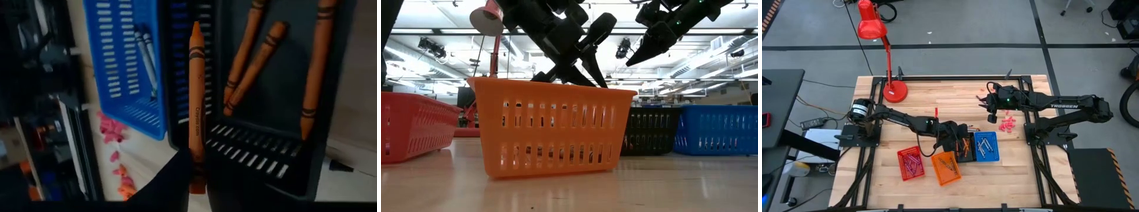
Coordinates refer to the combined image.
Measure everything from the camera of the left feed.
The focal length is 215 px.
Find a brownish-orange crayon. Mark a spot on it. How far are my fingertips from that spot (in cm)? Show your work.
Where the fingertips would meet: pixel (201, 158), depth ≈ 11.0 cm
Brownish-orange crayon: pixel (196, 99), depth ≈ 10.7 cm
Forward = object depth - fingertip depth = 10.7 - 11.0 = -0.3 cm
Right of the fingertips ≈ -0.2 cm
Down from the fingertips ≈ -3.0 cm
Distance = √(forward² + right² + down²) = √((-0.3)² + (-0.2)² + (-3.0)²) = 3.0 cm
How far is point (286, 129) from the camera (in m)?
0.163
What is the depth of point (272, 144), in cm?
15.8
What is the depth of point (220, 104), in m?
0.198
